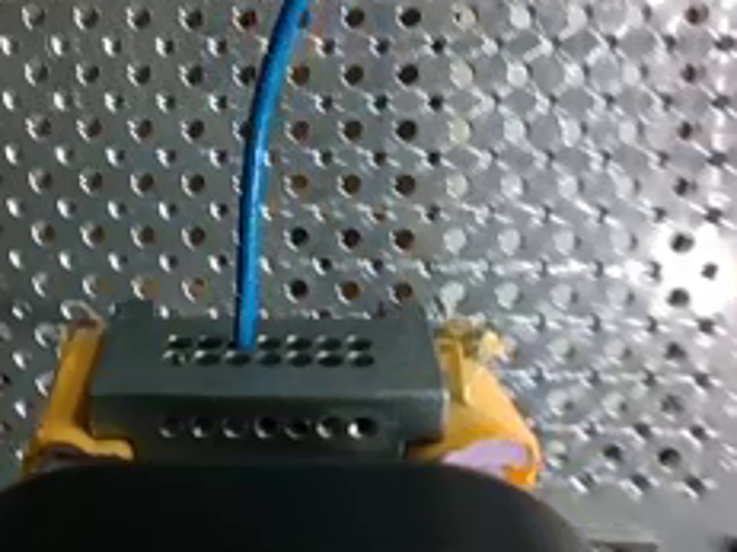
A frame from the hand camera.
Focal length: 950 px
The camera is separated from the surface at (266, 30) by 0.356 metres.
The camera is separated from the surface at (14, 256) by 0.367 metres.
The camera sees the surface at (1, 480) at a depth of 0.377 metres.
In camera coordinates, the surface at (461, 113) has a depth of 0.360 metres.
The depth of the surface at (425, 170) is 0.362 metres.
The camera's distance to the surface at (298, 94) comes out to 0.359 metres.
